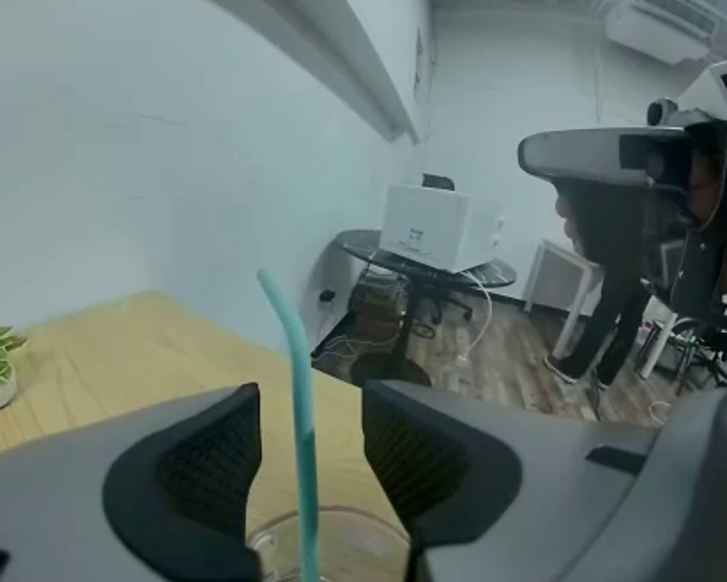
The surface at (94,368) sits 8.4 inches from the camera.
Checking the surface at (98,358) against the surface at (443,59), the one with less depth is the surface at (98,358).
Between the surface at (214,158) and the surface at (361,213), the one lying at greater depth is the surface at (361,213).
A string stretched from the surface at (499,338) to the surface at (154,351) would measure 89.0 inches.
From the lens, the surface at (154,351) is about 11.1 inches away.
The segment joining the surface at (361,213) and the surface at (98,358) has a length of 59.4 inches.
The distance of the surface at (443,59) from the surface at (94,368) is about 129.3 inches.
